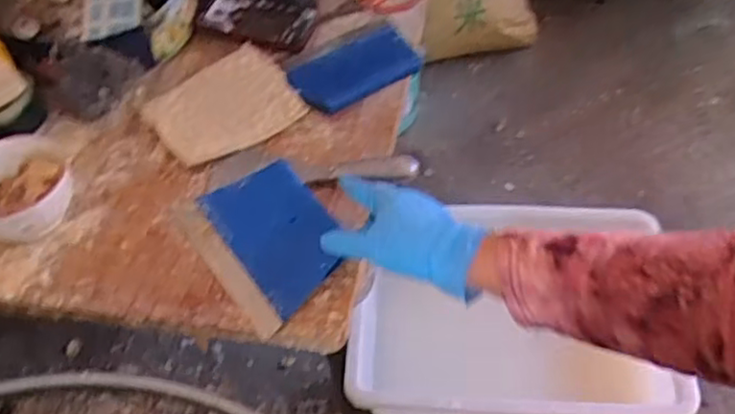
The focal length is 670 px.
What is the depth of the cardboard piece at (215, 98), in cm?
79.8
